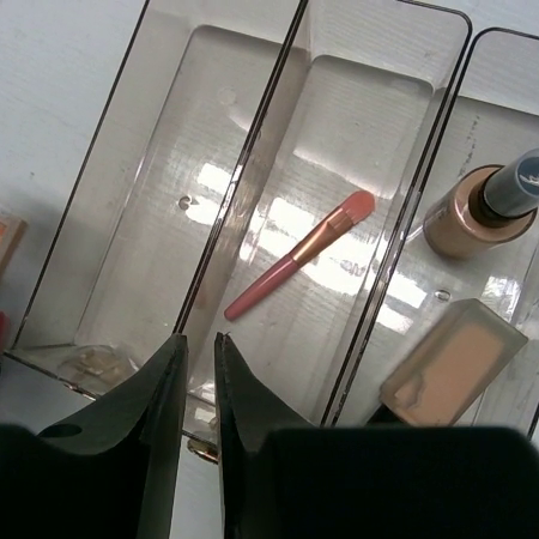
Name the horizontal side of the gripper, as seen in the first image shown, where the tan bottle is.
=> right
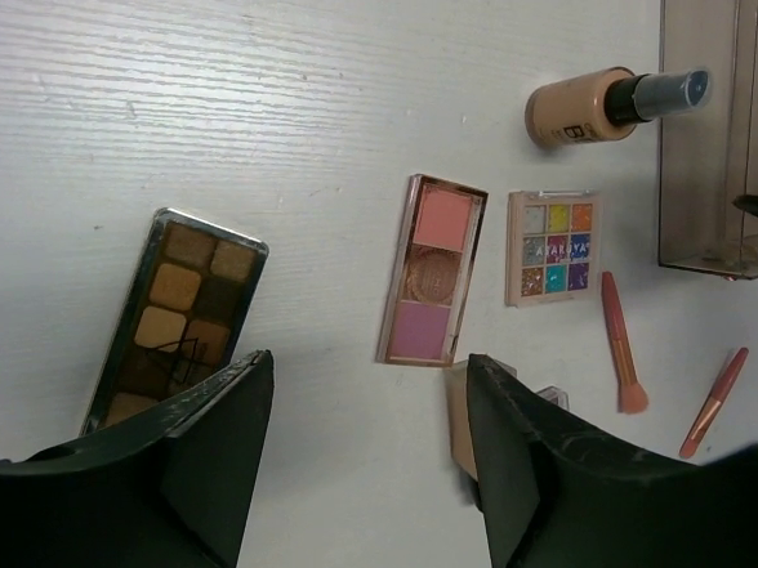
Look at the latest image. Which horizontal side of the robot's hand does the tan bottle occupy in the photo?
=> right
